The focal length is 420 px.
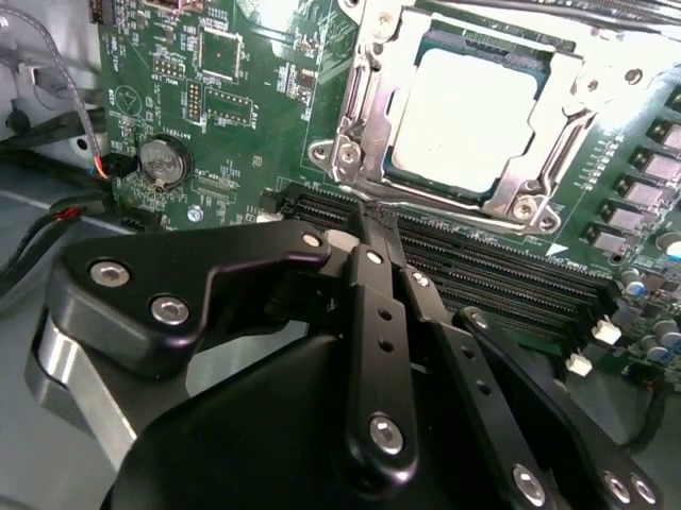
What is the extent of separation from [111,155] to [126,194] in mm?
22

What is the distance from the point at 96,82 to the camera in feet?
0.63

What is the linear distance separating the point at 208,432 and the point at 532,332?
168mm

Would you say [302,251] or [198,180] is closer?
[302,251]

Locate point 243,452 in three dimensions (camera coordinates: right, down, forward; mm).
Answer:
(-14, 29, 61)

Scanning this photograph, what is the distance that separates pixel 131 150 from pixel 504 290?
0.580 feet

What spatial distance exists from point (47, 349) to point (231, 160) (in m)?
0.12

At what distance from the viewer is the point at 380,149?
15.6 centimetres

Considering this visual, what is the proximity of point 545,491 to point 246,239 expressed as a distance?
0.260ft

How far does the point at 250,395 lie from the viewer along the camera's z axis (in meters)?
0.07

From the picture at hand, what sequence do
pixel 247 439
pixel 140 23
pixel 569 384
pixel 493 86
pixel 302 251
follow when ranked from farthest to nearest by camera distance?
pixel 569 384
pixel 140 23
pixel 493 86
pixel 302 251
pixel 247 439

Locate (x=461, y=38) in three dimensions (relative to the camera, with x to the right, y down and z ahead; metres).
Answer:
(0.039, -0.068, 0.134)

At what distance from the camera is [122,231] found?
205mm

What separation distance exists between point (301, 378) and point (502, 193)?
0.11m

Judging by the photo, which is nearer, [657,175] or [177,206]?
[657,175]

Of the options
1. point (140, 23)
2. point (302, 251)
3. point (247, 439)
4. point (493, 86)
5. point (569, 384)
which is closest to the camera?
point (247, 439)

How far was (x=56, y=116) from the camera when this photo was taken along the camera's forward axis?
0.671ft

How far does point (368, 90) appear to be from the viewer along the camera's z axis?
147 millimetres

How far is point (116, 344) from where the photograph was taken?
7.0 cm

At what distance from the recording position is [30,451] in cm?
12.0

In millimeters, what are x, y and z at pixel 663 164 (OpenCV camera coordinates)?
(108, -29, 139)

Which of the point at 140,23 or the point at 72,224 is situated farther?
the point at 72,224

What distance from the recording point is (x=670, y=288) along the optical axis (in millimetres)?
168
